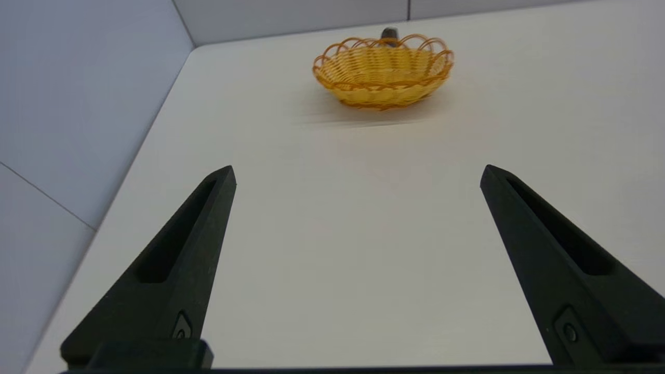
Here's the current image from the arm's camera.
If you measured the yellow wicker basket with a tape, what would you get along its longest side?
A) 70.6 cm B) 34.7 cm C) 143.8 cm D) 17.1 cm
D
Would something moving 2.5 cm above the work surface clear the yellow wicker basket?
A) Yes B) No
B
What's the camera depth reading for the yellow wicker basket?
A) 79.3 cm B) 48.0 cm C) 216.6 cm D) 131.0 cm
B
